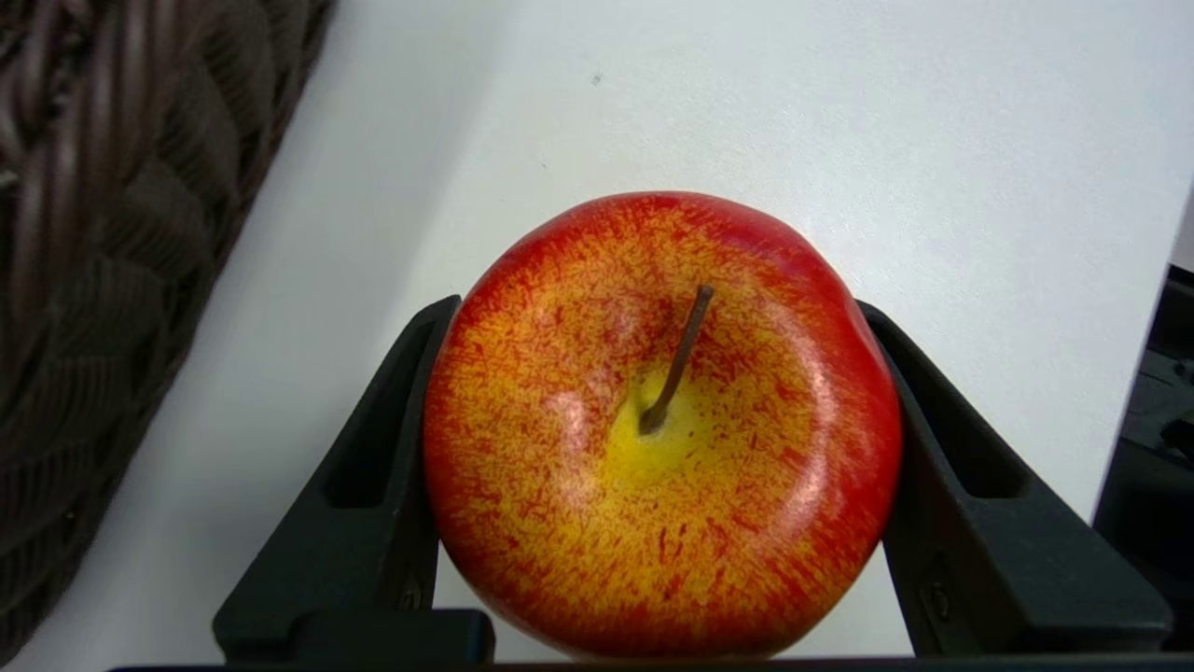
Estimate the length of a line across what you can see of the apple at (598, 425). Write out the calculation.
Physical span ≈ 6.5 cm
Endpoints: (423, 428), (899, 421)
Apparent span = √((899 − 423)² + (428 − 421)²) = 476 px
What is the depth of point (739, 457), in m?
0.076
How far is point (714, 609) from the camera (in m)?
0.070
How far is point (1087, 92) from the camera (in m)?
0.198
